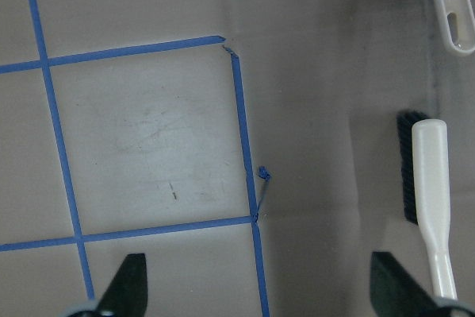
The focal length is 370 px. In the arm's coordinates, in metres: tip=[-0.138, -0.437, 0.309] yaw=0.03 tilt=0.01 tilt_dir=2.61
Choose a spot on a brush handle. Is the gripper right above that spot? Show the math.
Brush handle: at (429, 132)
Spot straight below the gripper: (247, 145)
Gap right in the picture ≈ 0.207 m
Gap up in the picture ≈ 0.021 m
Picture right, in the arm's axes = (cos(yaw), sin(yaw)) = (cos(0.03), sin(0.03)) = (1.000, 0.030)
Picture up, in the arm's axes = (-sin(yaw), cos(yaw)) = (-0.030, 1.000)
Move = gap right · picture right + gap up · picture up = 0.207 · (1.000, 0.030) + 0.021 · (-0.030, 1.000) = (0.206, 0.027) m
Target = tip + move = (-0.138, -0.437) + (0.206, 0.027) = (0.068, -0.410) m
Length of the move = √(0.206² + 0.027²) = 0.208 m
Lined up (within 0.02 m)? 0.208 ≥ 0.02, so no
